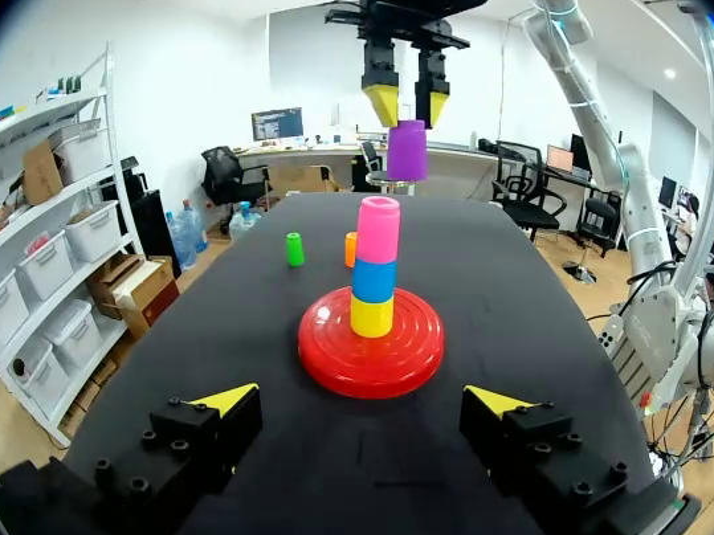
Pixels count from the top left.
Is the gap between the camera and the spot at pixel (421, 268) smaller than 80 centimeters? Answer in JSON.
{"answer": true}
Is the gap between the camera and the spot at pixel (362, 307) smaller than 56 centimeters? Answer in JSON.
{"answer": true}
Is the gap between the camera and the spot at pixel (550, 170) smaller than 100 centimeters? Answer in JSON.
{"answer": false}
